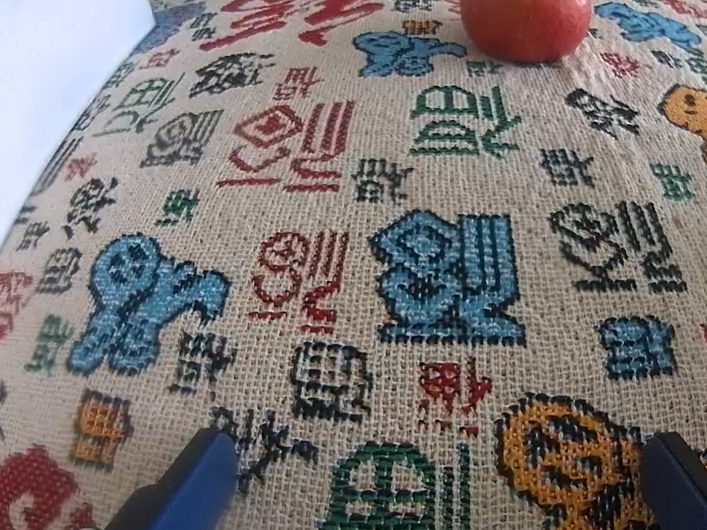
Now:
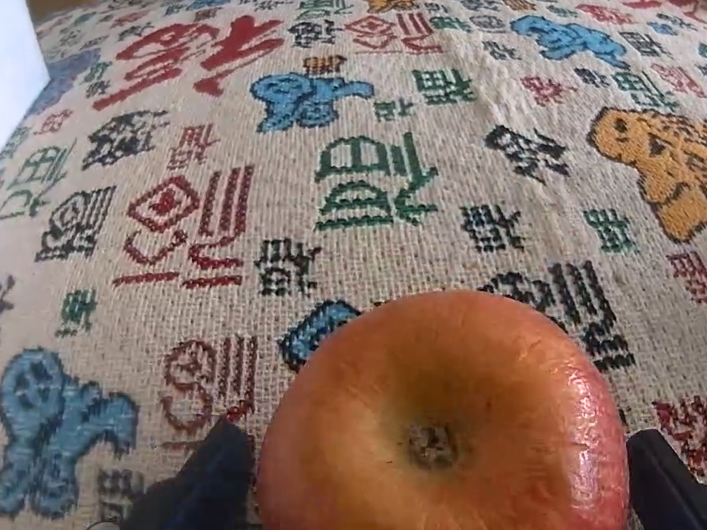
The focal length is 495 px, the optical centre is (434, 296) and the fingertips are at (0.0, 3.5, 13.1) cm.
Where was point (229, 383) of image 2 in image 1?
[319, 268]
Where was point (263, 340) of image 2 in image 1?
[355, 236]
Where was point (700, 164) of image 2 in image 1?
out of view
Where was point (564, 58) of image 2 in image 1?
[642, 41]
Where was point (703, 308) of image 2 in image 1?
out of view
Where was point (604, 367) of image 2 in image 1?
[659, 288]
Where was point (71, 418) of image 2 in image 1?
[163, 290]
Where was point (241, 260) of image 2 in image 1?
[339, 173]
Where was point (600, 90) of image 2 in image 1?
[673, 70]
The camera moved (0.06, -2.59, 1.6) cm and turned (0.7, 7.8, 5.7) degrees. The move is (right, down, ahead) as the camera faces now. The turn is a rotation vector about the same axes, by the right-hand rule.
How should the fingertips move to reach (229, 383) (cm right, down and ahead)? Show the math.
Same point in image 1: (319, 268)
Lens distortion: noticeable, but triangulation still works here
Without the rotation = (319, 268) rotated by (-0.7, -7.8, -5.7) degrees = (243, 288)
Disparity in y = 288 - 383 = -95 px
Pixels from centre = 288 - 296 = -8 px
Depth = (focal length * move down - pixels from centre * move ahead) / disparity = (495 * (-2.59) - (-8) * 1.6) / (-95) = (-1282.05 - (-12.8)) / (-95) = -1269.25 / (-95) = 13.4 cm
Right of the camera ≈ -6.0 cm
Down from the camera ≈ 2.5 cm
Offset = (right, down, depth) - fingertips = (-6.0, 2.5, 13.4) - (0.0, 3.5, 13.1) = (-6.0, -1.0, 0.3) cm
Between the fingers? no
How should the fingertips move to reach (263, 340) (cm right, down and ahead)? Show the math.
Same point in image 1: (355, 236)
Lens distortion: small
Without the rotation = (355, 236) rotated by (-0.7, -7.8, -5.7) degrees = (279, 252)
Disparity in y = 252 - 340 = -88 px
Pixels from centre = 252 - 296 = -44 px
Depth = (focal length * move down - pixels from centre * move ahead) / disparity = (495 * (-2.59) - (-44) * 1.6) / (-88) = (-1282.05 - (-70.4)) / (-88) = -1211.65 / (-88) = 13.8 cm
Right of the camera ≈ -5.0 cm
Down from the camera ≈ 1.3 cm
Offset = (right, down, depth) - fingertips = (-5.0, 1.3, 13.8) - (0.0, 3.5, 13.1) = (-5.0, -2.2, 0.7) cm
Between the fingers? no
